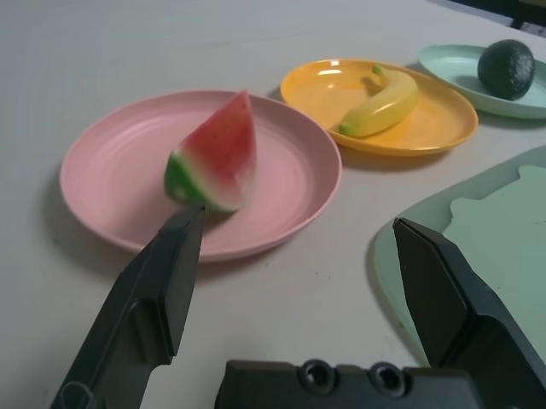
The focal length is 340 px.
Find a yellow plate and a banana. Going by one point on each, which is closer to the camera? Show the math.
Yellow plate: pixel (325, 89), depth ≈ 36.0 cm
Banana: pixel (380, 112), depth ≈ 30.2 cm
Comparison: 30.2 < 36.0
Closer: banana
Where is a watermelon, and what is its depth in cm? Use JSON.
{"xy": [203, 176], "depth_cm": 18.6}
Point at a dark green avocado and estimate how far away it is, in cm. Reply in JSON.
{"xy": [507, 61], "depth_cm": 35.4}
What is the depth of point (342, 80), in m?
0.38
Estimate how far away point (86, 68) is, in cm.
39.5
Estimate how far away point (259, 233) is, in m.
0.22
